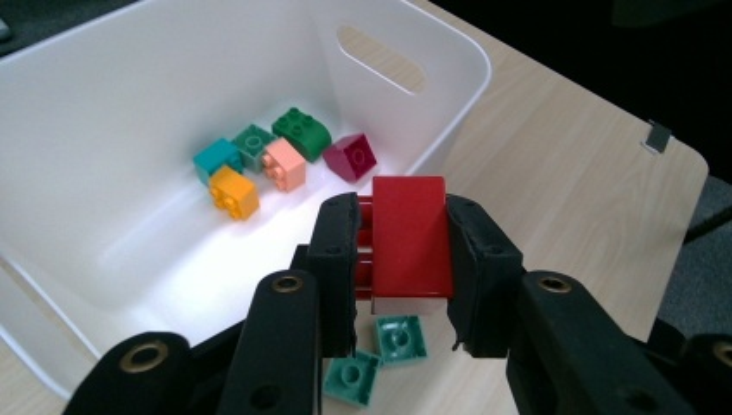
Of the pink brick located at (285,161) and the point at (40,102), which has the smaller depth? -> the point at (40,102)
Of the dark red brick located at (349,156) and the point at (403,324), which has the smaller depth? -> the point at (403,324)
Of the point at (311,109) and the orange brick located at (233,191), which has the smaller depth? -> the orange brick located at (233,191)
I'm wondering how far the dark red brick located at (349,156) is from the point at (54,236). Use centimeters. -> 21 centimeters
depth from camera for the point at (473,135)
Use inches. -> 16 inches
